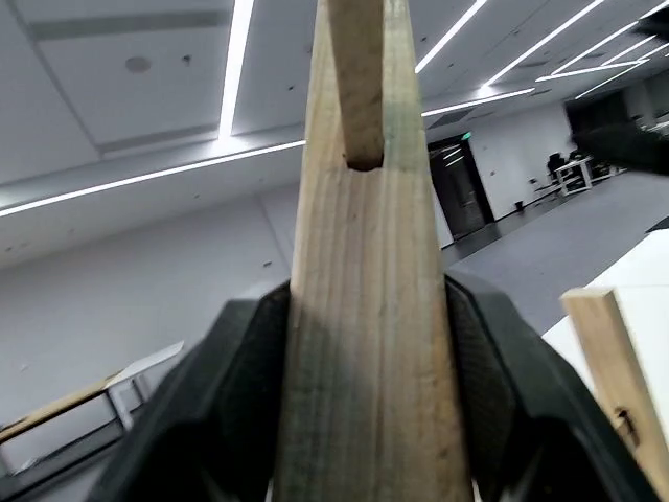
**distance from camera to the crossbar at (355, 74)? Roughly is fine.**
Looks like 0.08m.

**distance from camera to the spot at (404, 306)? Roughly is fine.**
Looks like 0.08m.

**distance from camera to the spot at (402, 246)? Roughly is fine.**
Looks like 0.08m.

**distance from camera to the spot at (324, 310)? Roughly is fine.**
Looks like 0.08m.

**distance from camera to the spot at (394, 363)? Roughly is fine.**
Looks like 0.07m.

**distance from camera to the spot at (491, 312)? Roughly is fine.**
Looks like 0.07m.

